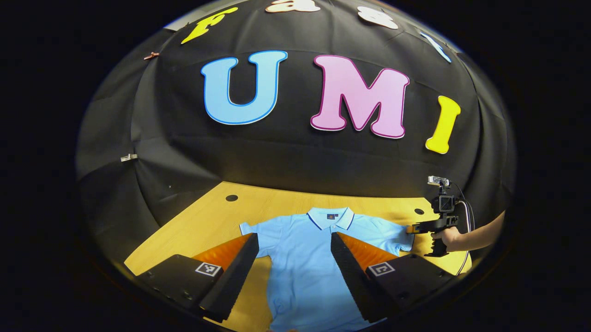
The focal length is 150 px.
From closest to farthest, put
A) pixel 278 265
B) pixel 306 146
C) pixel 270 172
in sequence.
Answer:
pixel 278 265
pixel 306 146
pixel 270 172

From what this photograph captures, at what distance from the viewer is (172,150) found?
1.740 ft

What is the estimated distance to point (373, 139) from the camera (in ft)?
1.492

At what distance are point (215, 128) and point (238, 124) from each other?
10.1cm

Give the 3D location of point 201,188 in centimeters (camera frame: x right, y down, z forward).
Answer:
(-47.5, 11.6, 64.4)

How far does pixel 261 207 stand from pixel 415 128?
0.679 metres

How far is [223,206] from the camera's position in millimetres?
492

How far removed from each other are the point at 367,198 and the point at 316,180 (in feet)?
0.808

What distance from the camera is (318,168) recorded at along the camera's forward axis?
1.795 feet

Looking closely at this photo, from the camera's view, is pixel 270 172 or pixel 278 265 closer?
pixel 278 265

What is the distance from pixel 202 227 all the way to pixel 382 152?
684 millimetres

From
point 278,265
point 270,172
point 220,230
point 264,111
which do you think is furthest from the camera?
point 270,172

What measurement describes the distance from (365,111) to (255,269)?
0.599 m

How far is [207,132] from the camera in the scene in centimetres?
49.8

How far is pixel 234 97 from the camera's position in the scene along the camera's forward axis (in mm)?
421

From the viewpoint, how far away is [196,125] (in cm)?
48.3

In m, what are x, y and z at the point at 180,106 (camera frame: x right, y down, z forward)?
(-0.489, -0.304, 0.440)

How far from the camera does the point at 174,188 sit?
57.4 centimetres

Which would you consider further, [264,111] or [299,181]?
[299,181]

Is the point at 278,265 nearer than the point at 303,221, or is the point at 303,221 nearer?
the point at 278,265

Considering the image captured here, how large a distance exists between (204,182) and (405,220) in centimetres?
90.9

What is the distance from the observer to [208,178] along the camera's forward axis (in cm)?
64.3

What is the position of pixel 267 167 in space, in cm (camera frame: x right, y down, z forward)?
(-10.7, -0.6, 57.2)
